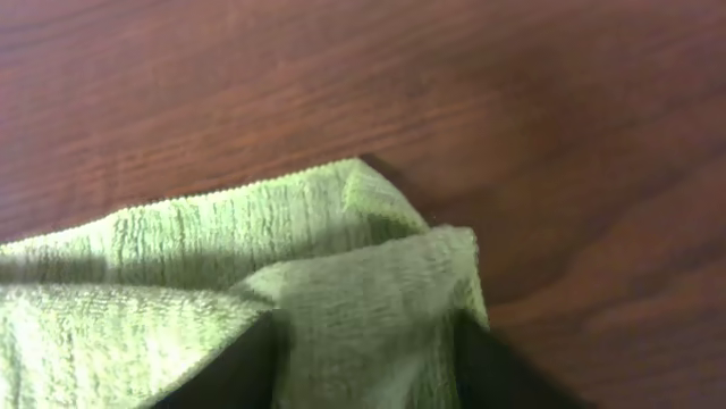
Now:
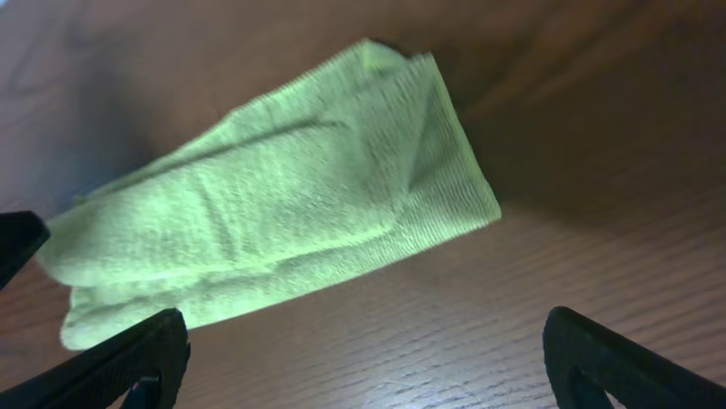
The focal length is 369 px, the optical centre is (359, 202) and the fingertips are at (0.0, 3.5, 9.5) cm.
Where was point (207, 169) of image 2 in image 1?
[27, 312]
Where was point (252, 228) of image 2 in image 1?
out of view
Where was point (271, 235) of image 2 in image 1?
out of view
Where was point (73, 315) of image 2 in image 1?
out of view
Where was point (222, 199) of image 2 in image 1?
[44, 373]
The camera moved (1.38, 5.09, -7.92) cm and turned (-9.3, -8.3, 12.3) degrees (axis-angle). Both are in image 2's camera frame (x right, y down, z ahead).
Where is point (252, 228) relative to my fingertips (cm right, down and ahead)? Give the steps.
Match in image 1: out of view, so can't triangulate
Depth by eye: about 21.7 cm
Right of the camera = (x - centre x) * depth / focal length = (252 - 359) * 21.7 / 369 = -6.3 cm
Down from the camera = (y - centre y) * depth / focal length = (228 - 202) * 21.7 / 369 = 1.5 cm
Offset = (right, down, depth) - fingertips = (-6.3, 1.5, 21.7) - (0.0, 3.5, 9.5) = (-6.3, -2.0, 12.2) cm
Between the fingers? no
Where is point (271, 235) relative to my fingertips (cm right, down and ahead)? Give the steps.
Match in image 1: out of view, so can't triangulate
Depth by eye: about 21.4 cm
Right of the camera = (x - centre x) * depth / focal length = (271 - 359) * 21.4 / 369 = -5.1 cm
Down from the camera = (y - centre y) * depth / focal length = (235 - 202) * 21.4 / 369 = 1.9 cm
Offset = (right, down, depth) - fingertips = (-5.1, 1.9, 21.4) - (0.0, 3.5, 9.5) = (-5.1, -1.6, 11.9) cm
Between the fingers? no
